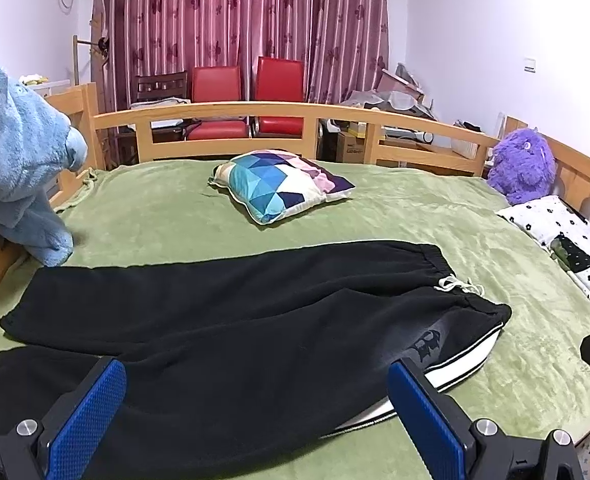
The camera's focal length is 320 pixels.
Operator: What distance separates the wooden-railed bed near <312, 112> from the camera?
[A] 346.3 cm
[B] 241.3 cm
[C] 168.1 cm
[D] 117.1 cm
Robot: [D]
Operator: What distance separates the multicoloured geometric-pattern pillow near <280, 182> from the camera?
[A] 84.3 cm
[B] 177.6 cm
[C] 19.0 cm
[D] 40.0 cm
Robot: [A]
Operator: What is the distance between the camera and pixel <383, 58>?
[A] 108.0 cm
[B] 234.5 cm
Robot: [B]
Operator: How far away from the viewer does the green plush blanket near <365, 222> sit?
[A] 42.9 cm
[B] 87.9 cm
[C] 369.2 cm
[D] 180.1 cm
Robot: [B]
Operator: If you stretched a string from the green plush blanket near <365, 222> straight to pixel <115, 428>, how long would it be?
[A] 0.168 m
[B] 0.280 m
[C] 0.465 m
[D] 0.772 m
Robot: [D]
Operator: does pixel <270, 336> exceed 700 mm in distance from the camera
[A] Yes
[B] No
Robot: [B]
